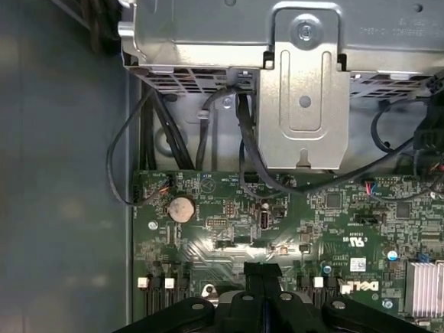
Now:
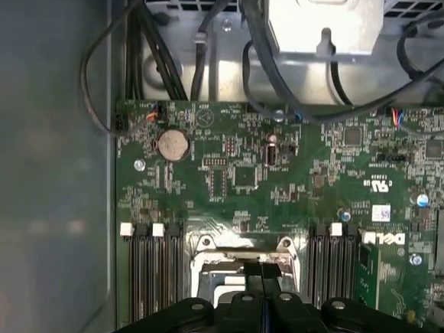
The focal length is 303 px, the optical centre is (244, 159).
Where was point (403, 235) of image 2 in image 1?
[376, 283]
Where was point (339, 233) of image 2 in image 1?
[321, 285]
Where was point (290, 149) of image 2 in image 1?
[280, 213]
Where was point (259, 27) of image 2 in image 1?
[252, 144]
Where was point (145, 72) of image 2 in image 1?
[156, 141]
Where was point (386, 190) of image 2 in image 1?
[362, 245]
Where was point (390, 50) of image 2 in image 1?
[367, 125]
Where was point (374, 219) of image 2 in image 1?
[352, 269]
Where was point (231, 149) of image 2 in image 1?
[230, 212]
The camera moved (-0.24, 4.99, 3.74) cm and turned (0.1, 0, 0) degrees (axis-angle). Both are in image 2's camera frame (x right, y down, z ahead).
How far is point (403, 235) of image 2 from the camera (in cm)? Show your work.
In image 1: (376, 283)
Lens distortion: small
Without the rotation = (376, 283) rotated by (-0.1, 0, 0) degrees = (376, 284)
Shift in y = 284 - 235 = 49 px
Pixels from centre = 284 - 159 = 125 px
Depth = (focal length * move down - pixels from centre * move ahead) / shift = (303 * 4.99 - 125 * 3.74) / 49 = (1511.97 - 467.5) / 49 = 1044.47 / 49 = 21.3 cm
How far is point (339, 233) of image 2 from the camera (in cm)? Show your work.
In image 1: (321, 285)
Lens distortion: small
Without the rotation = (321, 285) rotated by (-0.1, 0, 0) degrees = (321, 286)
Shift in y = 286 - 233 = 53 px
Pixels from centre = 286 - 159 = 127 px
Depth = (focal length * move down - pixels from centre * move ahead) / shift = (303 * 4.99 - 127 * 3.74) / 53 = (1511.97 - 474.98) / 53 = 1036.99 / 53 = 19.6 cm
